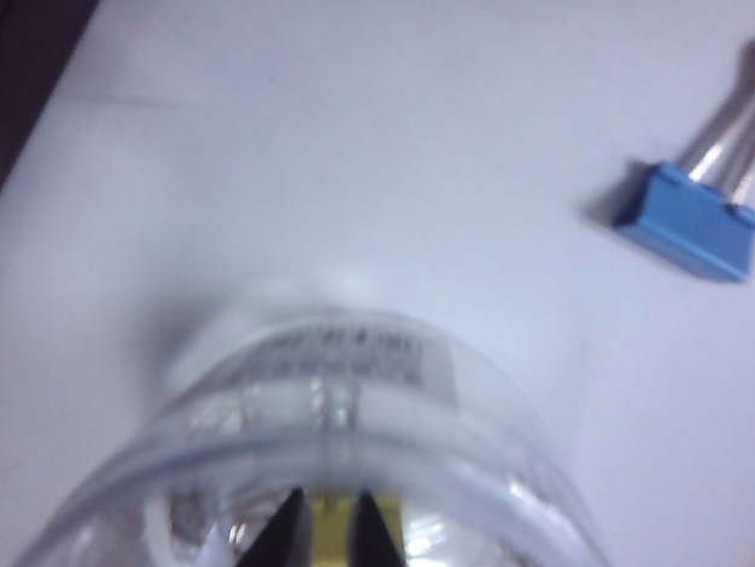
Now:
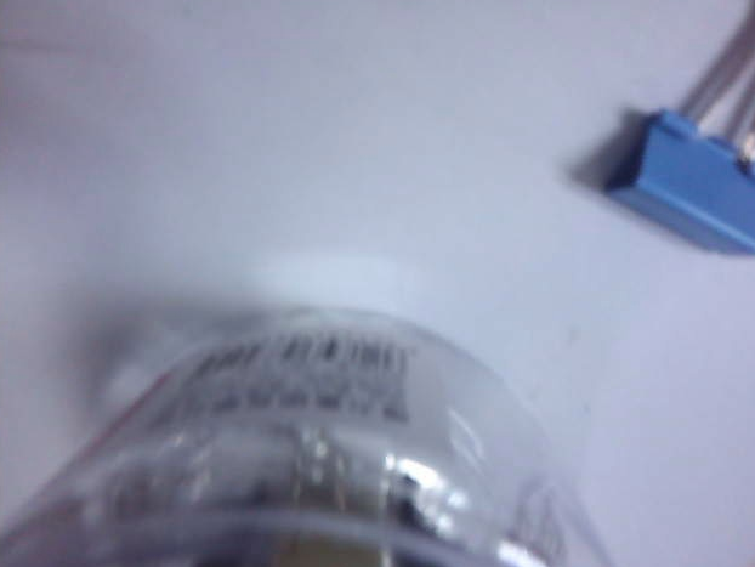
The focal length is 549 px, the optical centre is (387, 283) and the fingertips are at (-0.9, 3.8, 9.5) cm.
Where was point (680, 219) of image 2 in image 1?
[676, 251]
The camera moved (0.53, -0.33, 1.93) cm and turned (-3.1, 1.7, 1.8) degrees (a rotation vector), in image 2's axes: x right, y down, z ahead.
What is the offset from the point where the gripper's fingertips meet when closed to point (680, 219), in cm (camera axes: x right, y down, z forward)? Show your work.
In image 1: (676, 251)
Lens distortion: small
Without the rotation = (676, 251) rotated by (3.1, -1.7, -1.8) degrees = (655, 213)
Parallax in x = 655 − 680 = -25 px
Pixels from centre = 655 − 387 = 268 px
Depth = (focal length × move right − pixels from centre × move ahead) ÷ parallax = (549 × 0.53 − 268 × 1.93) ÷ (-25) = (290.97 − 517.24) ÷ (-25) = -226.27 ÷ (-25) = 9.1 cm
Right of the camera = (x − centre x) × depth ÷ focal length = (680 − 387) × 9.1 ÷ 549 = 4.9 cm
Down from the camera = (y − centre y) × depth ÷ focal length = (219 − 283) × 9.1 ÷ 549 = -1.1 cm
From the fingertips = (right, down, depth) − fingertips = (4.9, -1.1, 9.1) − (-0.9, 3.8, 9.5) = (5.8, -4.9, -0.4) cm
Is that point where the fingertips would close? no
